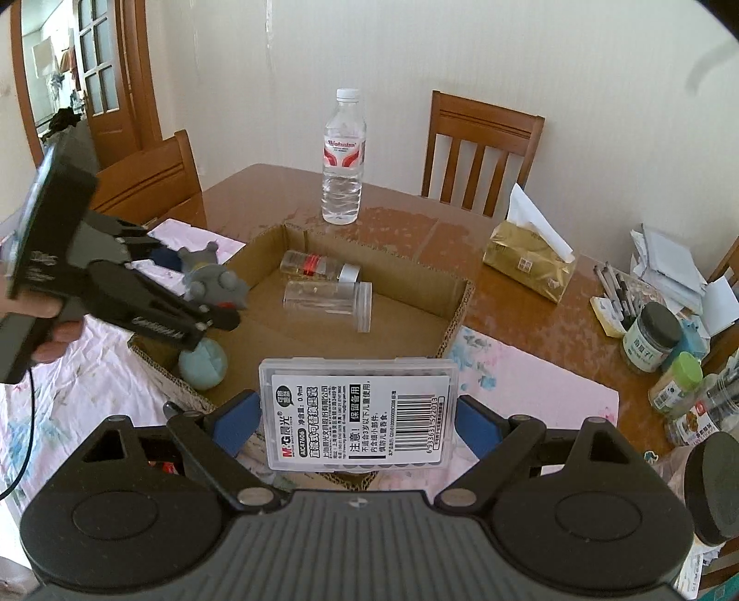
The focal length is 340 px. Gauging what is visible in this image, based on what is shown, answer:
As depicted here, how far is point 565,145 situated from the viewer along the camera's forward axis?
89.5 centimetres

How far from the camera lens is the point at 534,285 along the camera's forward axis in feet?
1.45

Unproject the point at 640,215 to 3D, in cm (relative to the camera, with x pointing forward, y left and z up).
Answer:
(88.6, -100.8, 36.7)

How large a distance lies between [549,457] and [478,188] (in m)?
1.20

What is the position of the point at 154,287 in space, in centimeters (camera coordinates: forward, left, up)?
(19.2, 13.1, 1.9)

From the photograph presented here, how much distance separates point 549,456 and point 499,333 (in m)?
0.34

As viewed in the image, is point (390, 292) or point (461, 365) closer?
point (461, 365)

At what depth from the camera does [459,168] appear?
3.610 ft

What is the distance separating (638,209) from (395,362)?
1292mm

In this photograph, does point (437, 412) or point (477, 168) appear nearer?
point (437, 412)

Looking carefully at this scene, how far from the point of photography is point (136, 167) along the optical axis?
0.54m

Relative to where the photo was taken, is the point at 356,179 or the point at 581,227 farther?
the point at 581,227

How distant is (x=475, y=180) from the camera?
1.09 m

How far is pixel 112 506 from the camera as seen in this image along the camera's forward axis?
0.04 metres

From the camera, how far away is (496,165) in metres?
1.02

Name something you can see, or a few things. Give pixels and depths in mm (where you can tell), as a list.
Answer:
- clear plastic case [358,412]
- tissue pack [531,261]: 429 mm
- pale green ball [203,363]: 307 mm

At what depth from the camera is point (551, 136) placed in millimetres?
901

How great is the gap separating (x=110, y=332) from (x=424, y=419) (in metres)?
0.42
